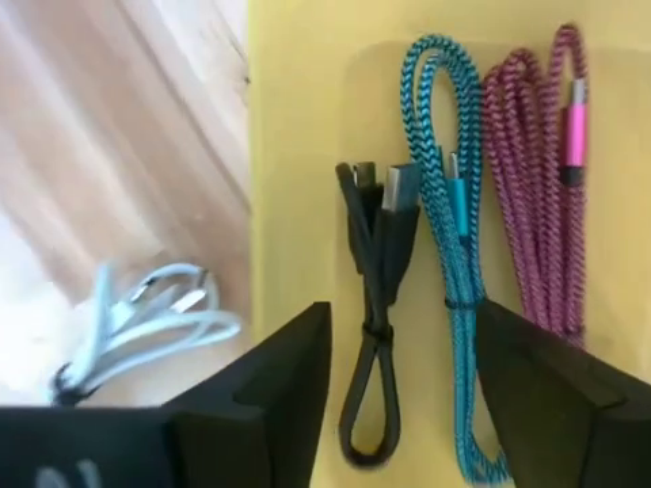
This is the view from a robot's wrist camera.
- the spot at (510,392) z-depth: 81 millimetres
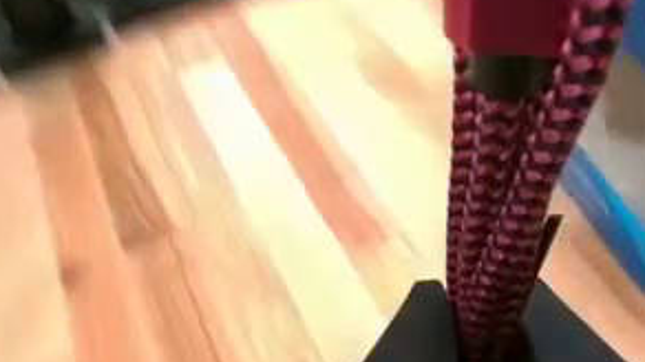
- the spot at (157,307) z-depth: 462 millimetres
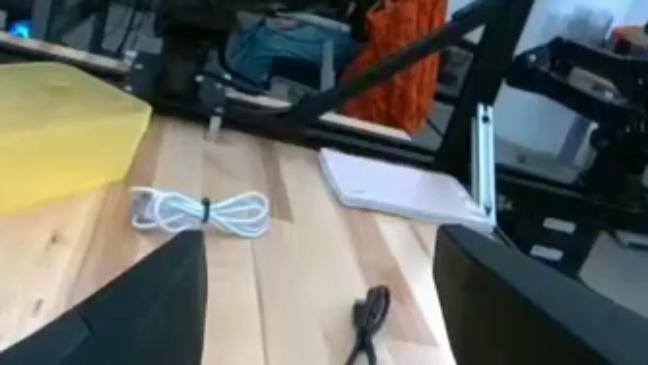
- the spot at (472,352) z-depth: 95 millimetres
